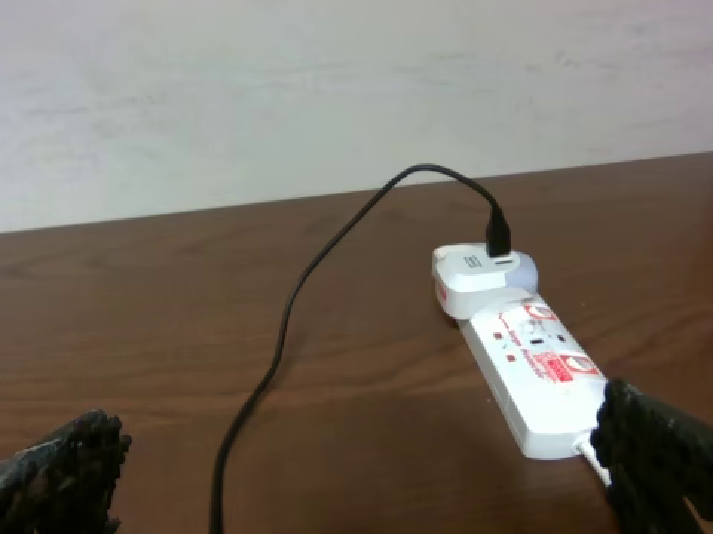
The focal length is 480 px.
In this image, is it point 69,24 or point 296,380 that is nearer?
point 296,380

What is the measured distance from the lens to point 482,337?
0.325 metres

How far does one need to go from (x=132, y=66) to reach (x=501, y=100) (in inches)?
16.67

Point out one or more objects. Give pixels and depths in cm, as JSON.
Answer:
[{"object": "charger", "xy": [278, 341], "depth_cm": 36.5}, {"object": "socket", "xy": [538, 364], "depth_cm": 29.9}, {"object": "pale wall", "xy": [317, 89], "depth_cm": 55.2}, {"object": "white adapter", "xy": [479, 275], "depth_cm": 33.7}]

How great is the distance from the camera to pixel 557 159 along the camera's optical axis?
0.631 metres

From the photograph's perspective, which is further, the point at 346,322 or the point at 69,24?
the point at 69,24

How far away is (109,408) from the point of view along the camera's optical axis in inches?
12.78

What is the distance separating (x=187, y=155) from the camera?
22.45 inches

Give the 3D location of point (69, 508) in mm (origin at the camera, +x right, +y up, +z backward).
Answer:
(-48, -40, -78)

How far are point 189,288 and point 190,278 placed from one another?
0.062 ft

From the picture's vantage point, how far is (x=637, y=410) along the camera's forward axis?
8.2cm

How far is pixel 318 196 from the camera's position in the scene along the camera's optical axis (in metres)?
0.616

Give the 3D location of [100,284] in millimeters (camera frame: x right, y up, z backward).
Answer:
(-254, -17, -467)

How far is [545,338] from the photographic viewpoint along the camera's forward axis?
317 millimetres

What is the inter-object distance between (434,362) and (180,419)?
0.581ft

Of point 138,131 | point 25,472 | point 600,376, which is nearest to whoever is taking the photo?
point 25,472

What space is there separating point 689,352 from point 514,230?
202mm

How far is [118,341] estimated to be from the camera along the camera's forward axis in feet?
1.275
